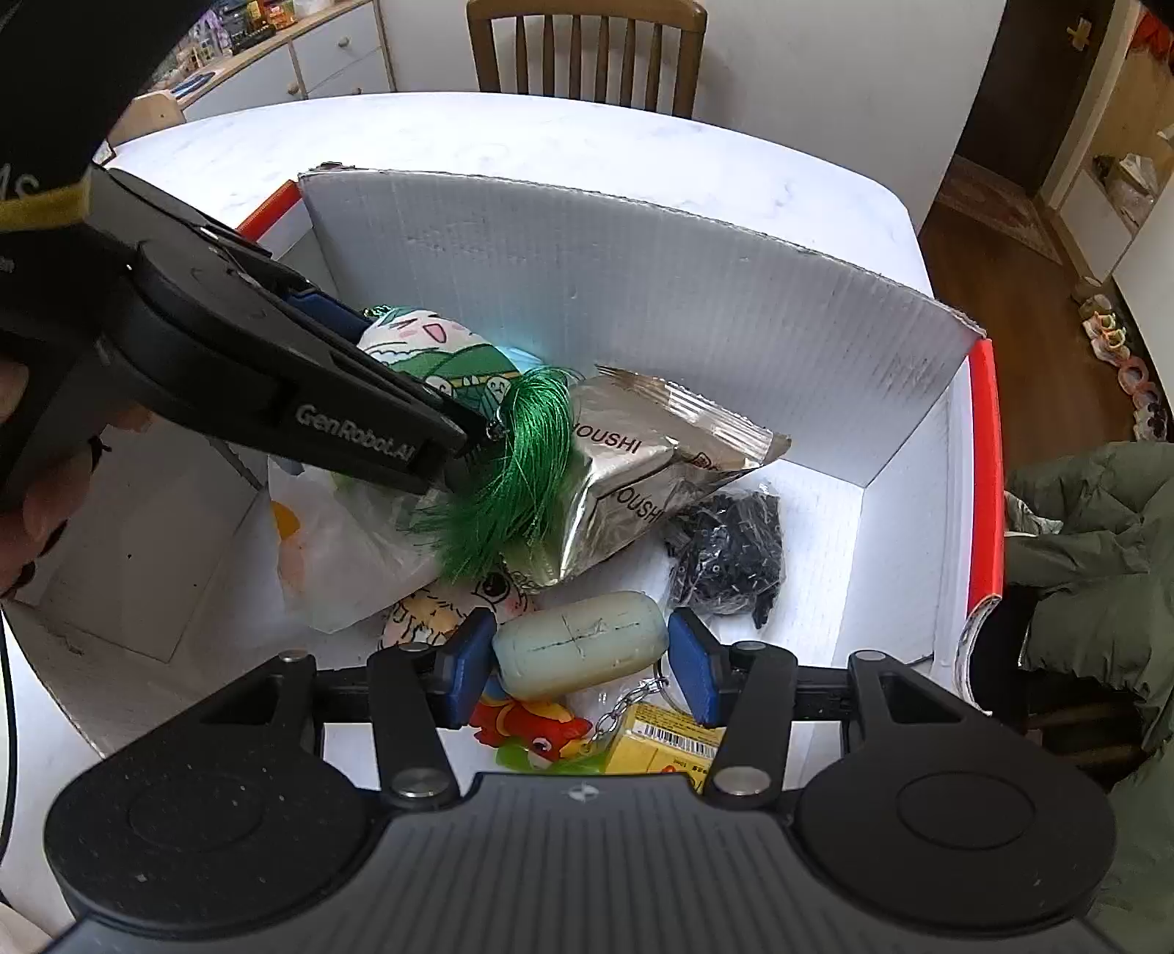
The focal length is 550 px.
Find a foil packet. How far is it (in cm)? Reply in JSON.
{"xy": [654, 445], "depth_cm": 17.3}
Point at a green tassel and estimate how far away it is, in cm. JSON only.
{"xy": [511, 501], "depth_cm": 16.9}
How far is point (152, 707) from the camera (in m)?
0.174
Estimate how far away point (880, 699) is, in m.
0.071
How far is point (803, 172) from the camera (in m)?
0.358
